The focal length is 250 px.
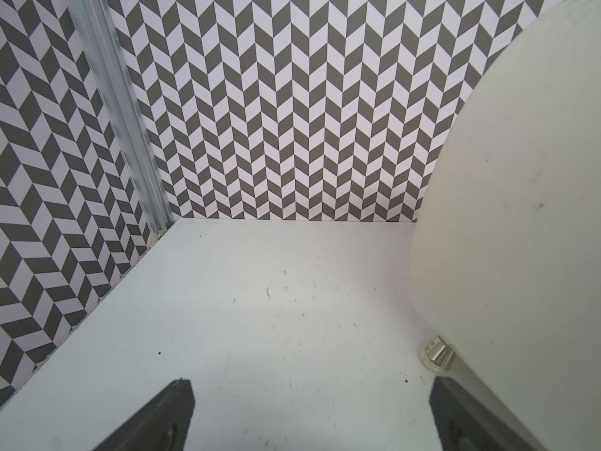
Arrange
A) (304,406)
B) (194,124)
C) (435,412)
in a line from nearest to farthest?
(435,412) → (304,406) → (194,124)

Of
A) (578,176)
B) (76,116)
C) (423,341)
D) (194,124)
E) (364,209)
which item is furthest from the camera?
(364,209)

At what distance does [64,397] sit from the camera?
21.0cm

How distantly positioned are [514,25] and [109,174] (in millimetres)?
599

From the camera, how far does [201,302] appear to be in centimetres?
29.5

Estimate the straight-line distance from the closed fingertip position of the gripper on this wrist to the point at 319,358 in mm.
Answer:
152

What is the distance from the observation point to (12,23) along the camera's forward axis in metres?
0.26

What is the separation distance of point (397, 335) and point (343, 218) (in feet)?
0.88

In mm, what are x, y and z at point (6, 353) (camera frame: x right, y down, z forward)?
(-289, 117, 232)

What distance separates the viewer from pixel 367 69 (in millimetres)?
386

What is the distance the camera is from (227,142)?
0.44 meters

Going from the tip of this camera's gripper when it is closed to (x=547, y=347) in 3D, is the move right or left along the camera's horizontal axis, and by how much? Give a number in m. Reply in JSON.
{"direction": "right", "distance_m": 0.121}

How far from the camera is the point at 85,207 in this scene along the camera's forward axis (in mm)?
331

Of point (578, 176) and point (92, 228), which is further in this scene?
point (92, 228)

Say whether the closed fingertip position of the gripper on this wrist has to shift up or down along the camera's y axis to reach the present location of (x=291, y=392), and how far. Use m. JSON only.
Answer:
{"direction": "down", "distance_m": 0.077}

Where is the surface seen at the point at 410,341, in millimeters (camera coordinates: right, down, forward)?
(107, 106, 246)

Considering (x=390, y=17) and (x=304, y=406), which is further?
(x=390, y=17)

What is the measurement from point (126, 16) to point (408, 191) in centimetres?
50.4

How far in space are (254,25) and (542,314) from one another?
42.6 centimetres

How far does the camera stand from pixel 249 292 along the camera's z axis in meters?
0.30

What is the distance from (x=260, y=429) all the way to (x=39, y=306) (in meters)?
0.28

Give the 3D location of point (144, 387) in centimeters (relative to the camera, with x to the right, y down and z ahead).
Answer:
(-14.1, 13.7, 21.7)

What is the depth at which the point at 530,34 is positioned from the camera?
117mm

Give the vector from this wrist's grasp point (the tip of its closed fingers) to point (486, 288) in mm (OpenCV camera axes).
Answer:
(109, -21, 53)

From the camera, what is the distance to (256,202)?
1.595 feet

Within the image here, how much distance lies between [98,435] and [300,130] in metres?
0.42

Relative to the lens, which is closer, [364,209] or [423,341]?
[423,341]
